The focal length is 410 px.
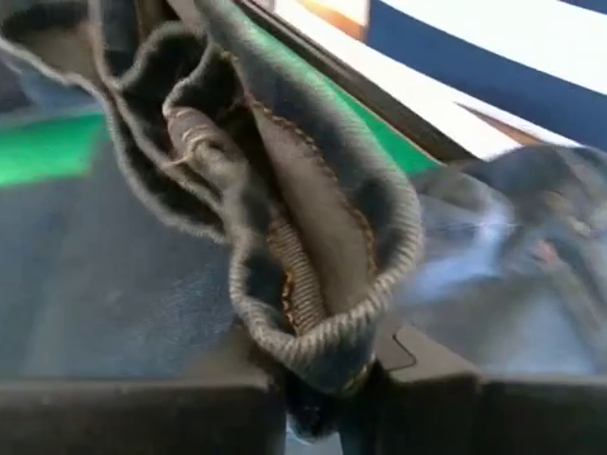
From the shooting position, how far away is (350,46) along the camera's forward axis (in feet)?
1.708

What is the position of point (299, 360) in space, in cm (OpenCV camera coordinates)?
(-0.1, 2.2, 6.8)

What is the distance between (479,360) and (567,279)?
11.0 cm

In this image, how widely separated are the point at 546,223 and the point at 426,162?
0.425ft

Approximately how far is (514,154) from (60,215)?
0.459 meters

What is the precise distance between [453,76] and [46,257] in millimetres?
447

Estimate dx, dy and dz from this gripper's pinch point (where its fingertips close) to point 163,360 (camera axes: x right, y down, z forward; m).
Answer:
(-0.110, 0.086, 0.203)

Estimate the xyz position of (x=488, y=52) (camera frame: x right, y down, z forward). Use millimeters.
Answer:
(171, -163, 397)

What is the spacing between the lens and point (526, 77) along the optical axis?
1.319ft

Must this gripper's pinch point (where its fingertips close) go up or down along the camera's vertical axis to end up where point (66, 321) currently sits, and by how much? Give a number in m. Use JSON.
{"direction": "down", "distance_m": 0.063}

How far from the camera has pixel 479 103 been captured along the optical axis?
1.455 feet

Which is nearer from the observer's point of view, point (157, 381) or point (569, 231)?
point (157, 381)

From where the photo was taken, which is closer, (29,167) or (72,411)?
(72,411)

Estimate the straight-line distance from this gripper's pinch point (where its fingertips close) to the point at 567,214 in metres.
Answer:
0.355

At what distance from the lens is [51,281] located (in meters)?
0.360

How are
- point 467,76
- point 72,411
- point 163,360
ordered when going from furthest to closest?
point 467,76 > point 163,360 > point 72,411

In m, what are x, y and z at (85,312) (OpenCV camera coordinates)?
(-0.189, 0.074, 0.338)

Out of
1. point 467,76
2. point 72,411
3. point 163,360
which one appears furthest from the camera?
point 467,76

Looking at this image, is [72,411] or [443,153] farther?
[443,153]

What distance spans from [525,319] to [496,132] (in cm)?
20.3

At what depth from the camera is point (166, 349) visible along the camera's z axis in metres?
0.317

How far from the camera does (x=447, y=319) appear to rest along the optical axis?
352mm

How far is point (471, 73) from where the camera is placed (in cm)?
42.3

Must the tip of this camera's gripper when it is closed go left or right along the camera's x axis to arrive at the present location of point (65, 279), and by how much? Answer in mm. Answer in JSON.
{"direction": "left", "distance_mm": 220}

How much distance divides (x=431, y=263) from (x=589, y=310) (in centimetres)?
13.5

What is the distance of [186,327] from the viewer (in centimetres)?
32.4

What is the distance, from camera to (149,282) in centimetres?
34.7
